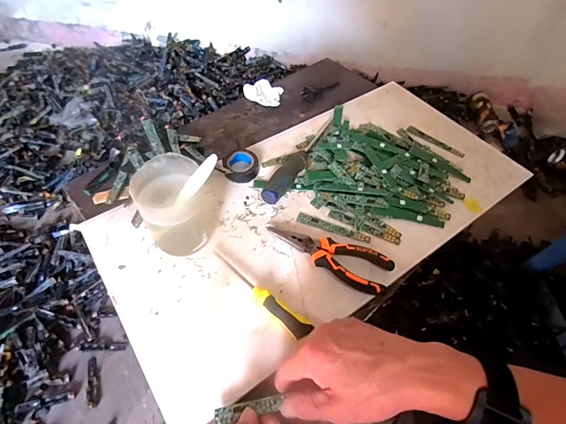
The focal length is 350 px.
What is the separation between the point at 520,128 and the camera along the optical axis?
1.089 metres

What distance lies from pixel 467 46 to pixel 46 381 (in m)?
1.461

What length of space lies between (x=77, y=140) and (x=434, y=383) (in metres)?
1.233

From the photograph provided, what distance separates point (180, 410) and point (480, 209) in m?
0.444

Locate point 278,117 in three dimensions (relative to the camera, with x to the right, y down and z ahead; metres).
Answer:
(-0.009, -0.165, 0.601)

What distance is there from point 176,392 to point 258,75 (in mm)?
1157

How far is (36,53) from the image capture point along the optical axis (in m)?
1.367

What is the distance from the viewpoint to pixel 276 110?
612 mm

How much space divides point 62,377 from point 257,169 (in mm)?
629

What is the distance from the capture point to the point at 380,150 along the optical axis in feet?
1.731

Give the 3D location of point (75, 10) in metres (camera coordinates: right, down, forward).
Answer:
(-0.771, -0.749, 1.280)

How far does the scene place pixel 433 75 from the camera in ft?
3.933

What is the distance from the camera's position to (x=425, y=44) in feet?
3.742

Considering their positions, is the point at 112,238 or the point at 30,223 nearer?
the point at 112,238

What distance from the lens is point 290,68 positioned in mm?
1288

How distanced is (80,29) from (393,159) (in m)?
1.393

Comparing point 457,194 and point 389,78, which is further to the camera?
point 389,78

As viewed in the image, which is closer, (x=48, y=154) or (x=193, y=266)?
(x=193, y=266)

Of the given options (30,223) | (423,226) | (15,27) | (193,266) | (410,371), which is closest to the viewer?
(410,371)

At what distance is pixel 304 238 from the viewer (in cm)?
43.2

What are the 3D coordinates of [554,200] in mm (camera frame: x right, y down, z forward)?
(755, -33, 961)

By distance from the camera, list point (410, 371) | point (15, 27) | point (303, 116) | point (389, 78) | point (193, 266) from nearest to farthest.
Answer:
point (410, 371)
point (193, 266)
point (303, 116)
point (389, 78)
point (15, 27)

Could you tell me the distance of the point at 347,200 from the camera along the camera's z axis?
476 millimetres
